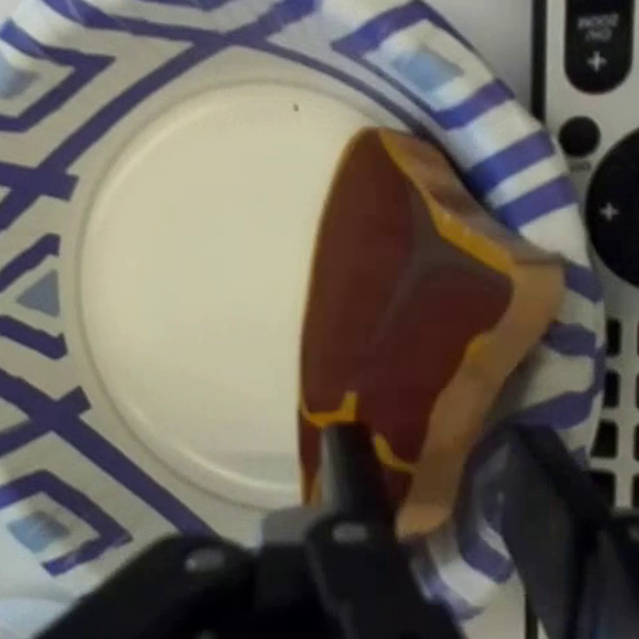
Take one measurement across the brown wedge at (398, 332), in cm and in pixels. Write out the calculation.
Actual span ≈ 3.8 cm
Edges: (308, 297), (506, 376)
Apparent span = √((506 - 308)² + (376 - 297)²) = 213 px
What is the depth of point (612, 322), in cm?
17.3
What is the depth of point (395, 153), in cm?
17.2
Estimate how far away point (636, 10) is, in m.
0.155
